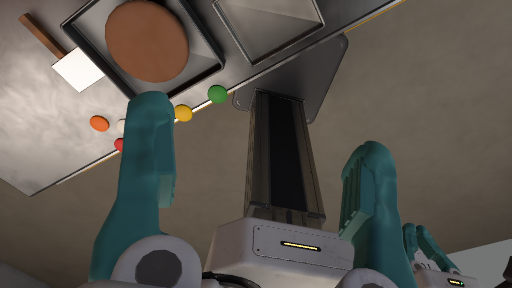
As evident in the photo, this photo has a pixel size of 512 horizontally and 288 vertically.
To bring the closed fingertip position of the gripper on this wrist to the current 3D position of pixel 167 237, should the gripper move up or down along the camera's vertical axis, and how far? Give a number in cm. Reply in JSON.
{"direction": "down", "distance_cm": 2.4}

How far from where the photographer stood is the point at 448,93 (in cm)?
157.3

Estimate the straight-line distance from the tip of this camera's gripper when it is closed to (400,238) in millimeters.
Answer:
61

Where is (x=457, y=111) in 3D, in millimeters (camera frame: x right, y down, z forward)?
(1122, -181, 1640)

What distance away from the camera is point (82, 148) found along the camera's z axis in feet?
2.49

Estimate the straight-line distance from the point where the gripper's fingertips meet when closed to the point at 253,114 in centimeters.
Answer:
109.2

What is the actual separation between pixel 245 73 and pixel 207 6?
0.482 ft

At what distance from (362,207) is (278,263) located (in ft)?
1.10

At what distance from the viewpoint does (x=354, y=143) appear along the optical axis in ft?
5.89

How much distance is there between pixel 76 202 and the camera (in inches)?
86.64

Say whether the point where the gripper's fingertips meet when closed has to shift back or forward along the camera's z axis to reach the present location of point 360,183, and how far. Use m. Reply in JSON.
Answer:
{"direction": "back", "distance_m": 0.021}

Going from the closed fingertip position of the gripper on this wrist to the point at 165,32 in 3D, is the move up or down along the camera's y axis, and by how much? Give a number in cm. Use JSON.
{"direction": "up", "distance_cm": 20.3}

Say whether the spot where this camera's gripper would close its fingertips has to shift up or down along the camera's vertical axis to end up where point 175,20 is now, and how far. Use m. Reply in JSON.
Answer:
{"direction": "up", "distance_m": 0.222}

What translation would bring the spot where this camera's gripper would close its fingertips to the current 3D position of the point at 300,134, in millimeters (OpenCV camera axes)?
(166, -34, 1001)

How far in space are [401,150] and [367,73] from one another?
60.2 cm

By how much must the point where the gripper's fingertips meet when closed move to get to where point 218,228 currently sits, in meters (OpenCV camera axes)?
(-0.062, 0.134, 0.334)

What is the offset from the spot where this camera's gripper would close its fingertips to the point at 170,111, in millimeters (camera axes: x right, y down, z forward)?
(-34, -9, -17)

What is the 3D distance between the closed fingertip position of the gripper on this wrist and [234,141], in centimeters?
169.1

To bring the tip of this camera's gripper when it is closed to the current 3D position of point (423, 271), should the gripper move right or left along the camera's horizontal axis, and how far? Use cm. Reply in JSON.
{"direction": "right", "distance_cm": 17.6}

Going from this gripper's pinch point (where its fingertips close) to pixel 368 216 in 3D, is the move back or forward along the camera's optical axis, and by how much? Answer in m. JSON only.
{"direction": "back", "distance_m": 0.030}
